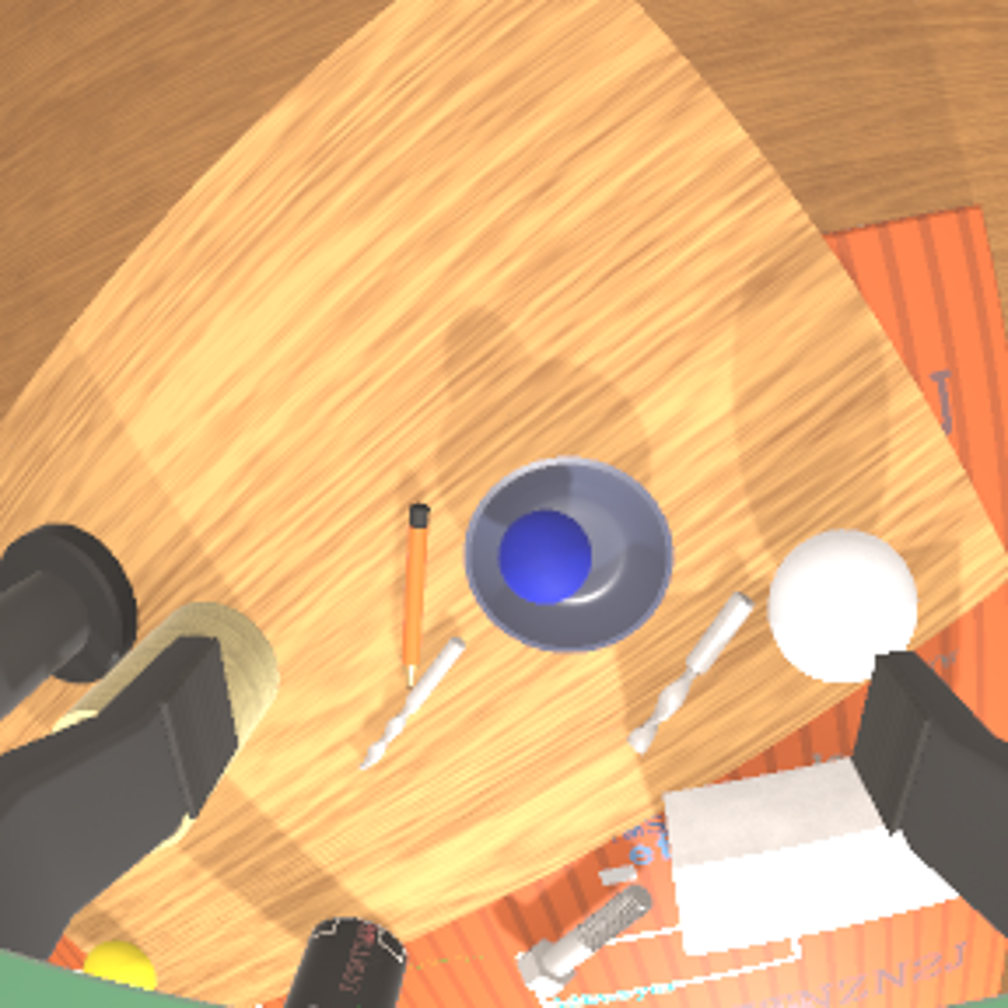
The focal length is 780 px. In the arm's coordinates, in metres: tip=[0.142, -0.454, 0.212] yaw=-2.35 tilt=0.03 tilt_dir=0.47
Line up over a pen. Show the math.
Pen: at (414, 589)
Going straight down, the gripper lands at: (569, 423)
Gap right in the picture ≈ -0.069 m
Gap up in the picture ≈ -0.077 m
Picture right, in the arm's axes = (cos(yaw), sin(yaw)) = (cos(-2.35), sin(-2.35)) = (-0.703, -0.711)
Picture up, in the arm's axes = (-sin(yaw), cos(yaw)) = (0.711, -0.703)
Move = gap right × picture right + gap up × picture up = -0.069 × (-0.703, -0.711) + (-0.077) × (0.711, -0.703) = (-0.006, 0.103) m
Goal = tip + move = (0.142, -0.454) + (-0.006, 0.103) = (0.136, -0.351) m
Distance to move = √((-0.006)² + 0.103²) = 0.103 m
Already lined up (within 0.02 m)? 0.103 ≥ 0.02, so no
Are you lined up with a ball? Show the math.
Ball: at (544, 558)
Going straight down, the gripper lands at: (569, 423)
Gap right in the picture ≈ -0.008 m
Gap up in the picture ≈ -0.046 m
Picture right, in the arm's axes = (cos(yaw), sin(yaw)) = (cos(-2.35), sin(-2.35)) = (-0.703, -0.711)
Picture up, in the arm's axes = (-sin(yaw), cos(yaw)) = (0.711, -0.703)
Move = gap right × picture right + gap up × picture up = -0.008 × (-0.703, -0.711) + (-0.046) × (0.711, -0.703) = (-0.027, 0.038) m
Goal = tip + move = (0.142, -0.454) + (-0.027, 0.038) = (0.115, -0.416) m
Distance to move = √((-0.027)² + 0.038²) = 0.047 m
Lined up (within 0.02 m)? 0.047 ≥ 0.02, so no
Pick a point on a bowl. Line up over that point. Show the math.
Bowl: at (617, 554)
Going straight down, the gripper lands at: (569, 423)
Gap right in the picture ≈ 0.023 m
Gap up in the picture ≈ -0.059 m
Picture right, in the arm's axes = (cos(yaw), sin(yaw)) = (cos(-2.35), sin(-2.35)) = (-0.703, -0.711)
Picture up, in the arm's axes = (-sin(yaw), cos(yaw)) = (0.711, -0.703)
Move = gap right × picture right + gap up × picture up = 0.023 × (-0.703, -0.711) + (-0.059) × (0.711, -0.703) = (-0.058, 0.025) m
Goal = tip + move = (0.142, -0.454) + (-0.058, 0.025) = (0.084, -0.429) m
Distance to move = √((-0.058)² + 0.025²) = 0.063 m
Already lined up (within 0.02 m)? 0.063 ≥ 0.02, so no
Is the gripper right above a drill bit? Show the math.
Drill bit: at (694, 666)
Going straight down, the gripper lands at: (569, 423)
Gap right in the picture ≈ 0.062 m
Gap up in the picture ≈ -0.111 m
Picture right, in the arm's axes = (cos(yaw), sin(yaw)) = (cos(-2.35), sin(-2.35)) = (-0.703, -0.711)
Picture up, in the arm's axes = (-sin(yaw), cos(yaw)) = (0.711, -0.703)
Move = gap right × picture right + gap up × picture up = 0.062 × (-0.703, -0.711) + (-0.111) × (0.711, -0.703) = (-0.123, 0.034) m
Goal = tip + move = (0.142, -0.454) + (-0.123, 0.034) = (0.019, -0.420) m
Distance to move = √((-0.123)² + 0.034²) = 0.128 m
Lined up (within 0.02 m)? 0.128 ≥ 0.02, so no
